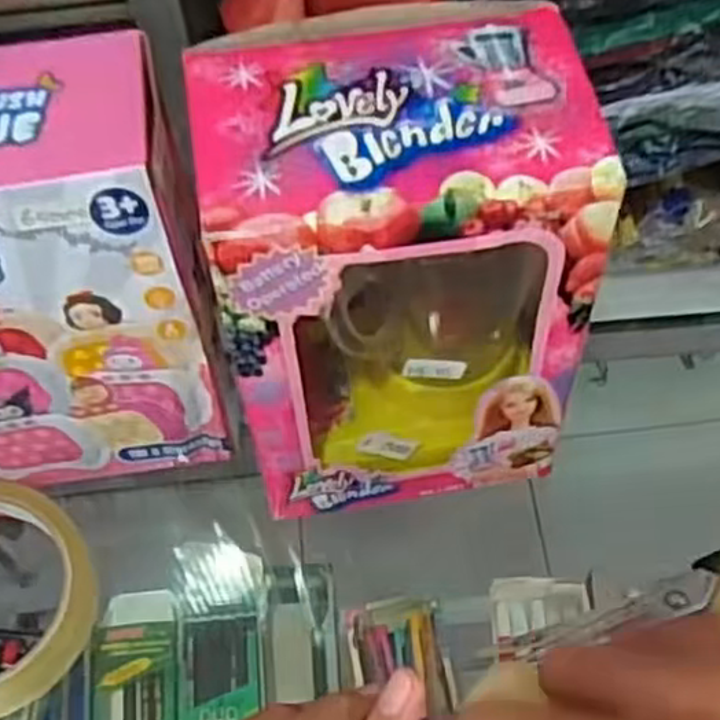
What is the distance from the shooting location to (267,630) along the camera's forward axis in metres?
0.535

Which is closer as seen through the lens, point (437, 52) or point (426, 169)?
point (426, 169)

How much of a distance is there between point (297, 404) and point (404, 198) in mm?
80

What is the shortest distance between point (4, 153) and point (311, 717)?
0.573 ft

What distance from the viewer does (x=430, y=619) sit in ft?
1.715

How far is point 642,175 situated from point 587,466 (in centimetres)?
64.8

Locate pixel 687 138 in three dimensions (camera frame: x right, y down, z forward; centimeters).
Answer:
(38.9, -25.1, 116.8)

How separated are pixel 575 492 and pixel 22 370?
4.893 ft

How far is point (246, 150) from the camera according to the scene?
0.850 feet

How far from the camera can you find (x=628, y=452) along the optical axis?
5.476 ft

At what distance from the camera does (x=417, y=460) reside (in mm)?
332

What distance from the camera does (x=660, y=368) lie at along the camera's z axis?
1.648 meters

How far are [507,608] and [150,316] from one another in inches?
12.93

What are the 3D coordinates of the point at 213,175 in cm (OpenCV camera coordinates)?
(-3.8, -4.5, 25.6)

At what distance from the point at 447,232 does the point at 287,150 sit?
0.047 metres

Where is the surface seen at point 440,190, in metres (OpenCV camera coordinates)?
(0.020, -0.040, 0.246)

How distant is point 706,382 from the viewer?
163.7 centimetres

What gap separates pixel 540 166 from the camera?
250 mm

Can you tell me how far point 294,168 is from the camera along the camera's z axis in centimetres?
25.4
